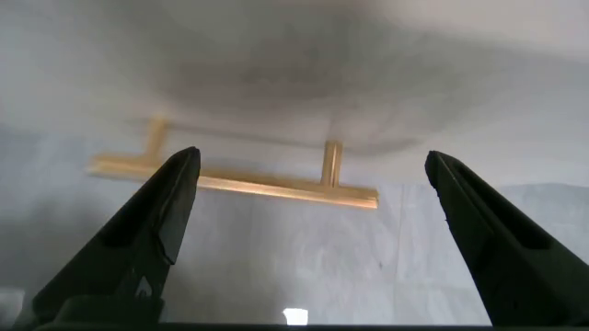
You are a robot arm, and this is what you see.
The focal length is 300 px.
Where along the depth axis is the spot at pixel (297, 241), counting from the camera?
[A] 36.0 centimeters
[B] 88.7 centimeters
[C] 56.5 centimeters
C
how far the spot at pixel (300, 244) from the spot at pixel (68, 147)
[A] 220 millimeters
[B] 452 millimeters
B
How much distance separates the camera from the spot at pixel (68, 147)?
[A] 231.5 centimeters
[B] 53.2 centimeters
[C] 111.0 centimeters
B
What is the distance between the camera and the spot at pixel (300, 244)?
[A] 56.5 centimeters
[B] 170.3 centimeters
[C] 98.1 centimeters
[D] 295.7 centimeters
A
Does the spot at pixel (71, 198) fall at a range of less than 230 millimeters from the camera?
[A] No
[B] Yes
A
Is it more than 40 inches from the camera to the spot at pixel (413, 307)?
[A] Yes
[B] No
B
